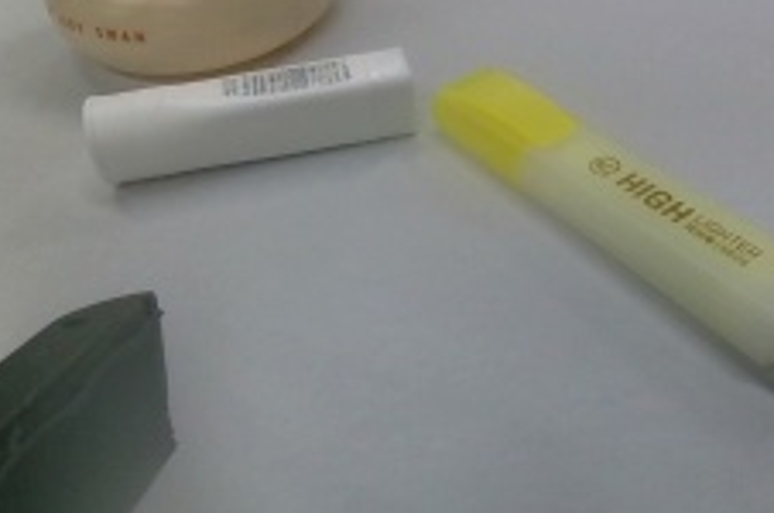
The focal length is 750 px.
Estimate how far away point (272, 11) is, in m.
0.24
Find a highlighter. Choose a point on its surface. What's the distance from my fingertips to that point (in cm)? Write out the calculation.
Where the fingertips would meet: pixel (492, 315), depth ≈ 11.2 cm
Highlighter: pixel (751, 285), depth ≈ 14.6 cm
Ahead = object depth − fingertip depth = 14.6 − 11.2 = 3.4 cm
Right of the fingertips ≈ 5.4 cm
Down from the fingertips ≈ -0.4 cm
Total distance = √(ahead² + right² + down²) = √(3.4² + 5.4² + (-0.4)²) = 6.4 cm
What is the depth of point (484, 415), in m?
0.15
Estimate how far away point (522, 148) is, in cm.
18.7
